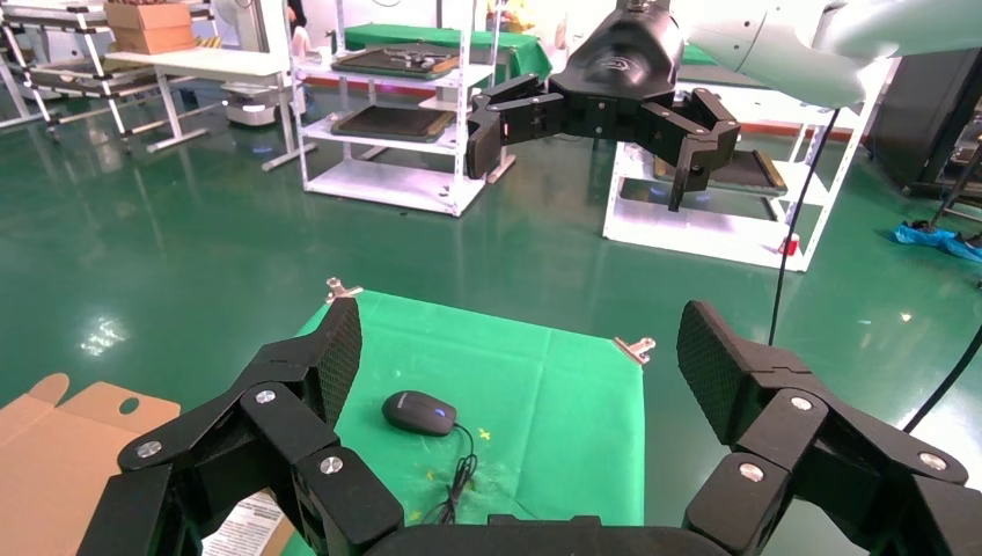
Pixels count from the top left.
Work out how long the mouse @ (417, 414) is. ~10.0cm.
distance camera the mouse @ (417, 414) ~69.1cm.
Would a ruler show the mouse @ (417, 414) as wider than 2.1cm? Yes.
